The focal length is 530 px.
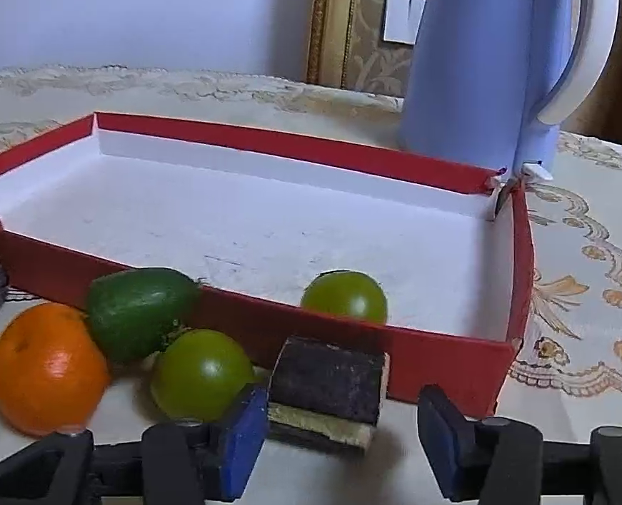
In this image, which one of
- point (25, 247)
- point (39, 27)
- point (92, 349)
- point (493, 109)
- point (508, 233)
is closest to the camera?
point (92, 349)

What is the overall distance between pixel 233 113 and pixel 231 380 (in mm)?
419

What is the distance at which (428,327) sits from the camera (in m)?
0.231

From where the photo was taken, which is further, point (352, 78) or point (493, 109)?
point (352, 78)

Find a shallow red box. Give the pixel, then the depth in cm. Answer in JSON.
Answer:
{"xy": [440, 358], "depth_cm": 17.4}

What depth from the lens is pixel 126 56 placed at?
0.993 metres

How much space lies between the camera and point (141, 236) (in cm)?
28.4

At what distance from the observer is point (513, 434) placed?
0.086 metres

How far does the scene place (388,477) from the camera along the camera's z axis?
6.18 inches

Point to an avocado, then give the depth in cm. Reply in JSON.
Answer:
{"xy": [141, 302], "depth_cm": 16.6}

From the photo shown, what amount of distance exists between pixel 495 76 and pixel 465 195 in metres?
0.125

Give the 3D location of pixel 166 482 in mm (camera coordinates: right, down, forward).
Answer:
(-22, 34, 73)

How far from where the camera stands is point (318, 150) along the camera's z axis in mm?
353

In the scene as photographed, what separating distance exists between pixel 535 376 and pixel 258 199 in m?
0.201

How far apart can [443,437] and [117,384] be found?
12.8 cm

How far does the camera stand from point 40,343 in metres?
0.150

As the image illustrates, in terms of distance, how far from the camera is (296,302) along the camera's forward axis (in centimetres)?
24.2

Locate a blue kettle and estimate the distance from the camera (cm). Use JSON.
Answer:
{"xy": [498, 37], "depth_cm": 37.6}

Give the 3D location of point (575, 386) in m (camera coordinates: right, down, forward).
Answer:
(0.111, 0.056, 0.200)

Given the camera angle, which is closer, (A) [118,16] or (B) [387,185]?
(B) [387,185]
